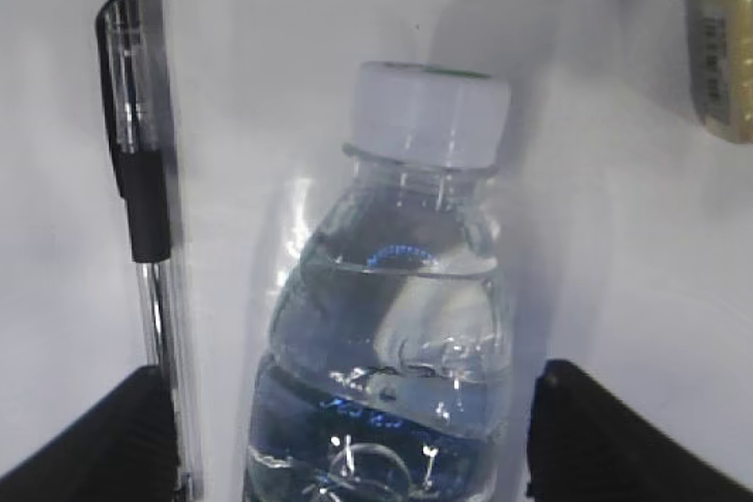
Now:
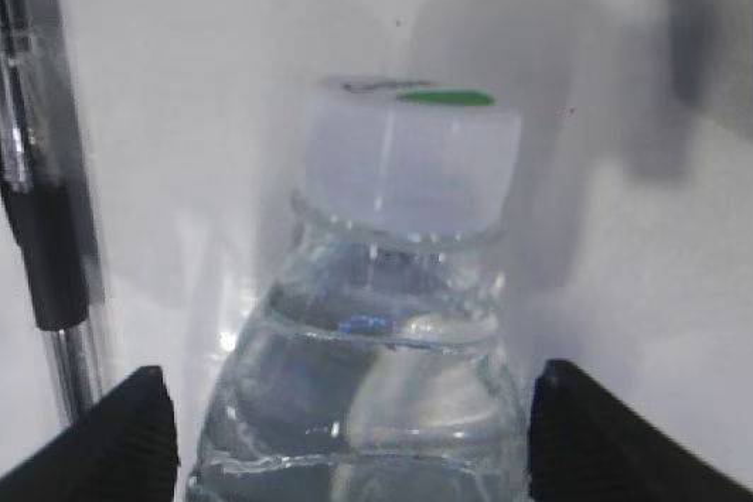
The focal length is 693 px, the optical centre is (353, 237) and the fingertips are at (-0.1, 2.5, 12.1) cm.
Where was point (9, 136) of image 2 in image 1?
[122, 109]
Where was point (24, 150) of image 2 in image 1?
[133, 120]
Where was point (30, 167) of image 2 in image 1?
[136, 133]
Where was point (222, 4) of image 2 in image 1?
[289, 8]
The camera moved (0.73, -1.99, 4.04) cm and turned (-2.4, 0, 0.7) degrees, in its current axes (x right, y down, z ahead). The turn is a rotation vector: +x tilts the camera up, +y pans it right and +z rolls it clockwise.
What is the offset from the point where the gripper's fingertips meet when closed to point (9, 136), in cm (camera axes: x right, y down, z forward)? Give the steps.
In image 1: (122, 109)
Lens distortion: small
With the camera's turn undone = (122, 109) rotated by (2.4, 0, -0.7) degrees = (118, 82)
Parallax in x = 118 − 9 = 109 px
Pixels from centre = 118 − 353 = -235 px
Depth = (focal length × move right − pixels from centre × move ahead) ÷ parallax = (693 × 0.73 − (-235) × 4.04) ÷ 109 = (505.89 − (-949.4)) ÷ 109 = 1455.29 ÷ 109 = 13.4 cm
Right of the camera = (x − centre x) × depth ÷ focal length = (9 − 353) × 13.4 ÷ 693 = -6.7 cm
Down from the camera = (y − centre y) × depth ÷ focal length = (136 − 237) × 13.4 ÷ 693 = -2.0 cm
Offset = (right, down, depth) − fingertips = (-6.7, -2.0, 13.4) − (-0.1, 2.5, 12.1) = (-6.6, -4.5, 1.3) cm
Between the fingers? no
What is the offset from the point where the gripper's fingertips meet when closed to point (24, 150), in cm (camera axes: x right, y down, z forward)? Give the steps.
In image 1: (133, 120)
Lens distortion: small
With the camera's turn undone = (133, 120) rotated by (2.4, 0, -0.7) degrees = (130, 93)
Parallax in x = 130 − 24 = 106 px
Pixels from centre = 130 − 353 = -223 px
Depth = (focal length × move right − pixels from centre × move ahead) ÷ parallax = (693 × 0.73 − (-223) × 4.04) ÷ 106 = (505.89 − (-900.92)) ÷ 106 = 1406.81 ÷ 106 = 13.3 cm
Right of the camera = (x − centre x) × depth ÷ focal length = (24 − 353) × 13.3 ÷ 693 = -6.3 cm
Down from the camera = (y − centre y) × depth ÷ focal length = (150 − 237) × 13.3 ÷ 693 = -1.7 cm
Offset = (right, down, depth) − fingertips = (-6.3, -1.7, 13.3) − (-0.1, 2.5, 12.1) = (-6.2, -4.2, 1.2) cm
Between the fingers? no
